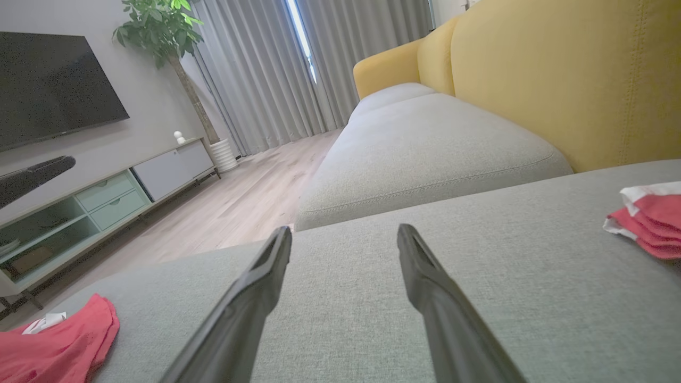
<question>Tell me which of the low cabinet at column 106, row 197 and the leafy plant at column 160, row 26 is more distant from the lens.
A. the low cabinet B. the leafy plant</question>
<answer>B. the leafy plant</answer>
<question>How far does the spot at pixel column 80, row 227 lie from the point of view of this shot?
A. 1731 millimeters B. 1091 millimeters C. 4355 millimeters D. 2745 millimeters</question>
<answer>A. 1731 millimeters</answer>
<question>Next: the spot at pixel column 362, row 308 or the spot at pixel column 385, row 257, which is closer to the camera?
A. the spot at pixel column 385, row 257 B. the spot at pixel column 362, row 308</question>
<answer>B. the spot at pixel column 362, row 308</answer>
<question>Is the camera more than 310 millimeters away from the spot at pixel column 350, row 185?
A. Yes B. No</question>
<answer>A. Yes</answer>
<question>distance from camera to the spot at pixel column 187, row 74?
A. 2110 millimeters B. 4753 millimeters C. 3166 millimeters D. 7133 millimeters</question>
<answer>C. 3166 millimeters</answer>
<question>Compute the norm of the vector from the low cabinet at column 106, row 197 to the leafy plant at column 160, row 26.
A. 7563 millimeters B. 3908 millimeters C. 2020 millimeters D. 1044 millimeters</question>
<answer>C. 2020 millimeters</answer>
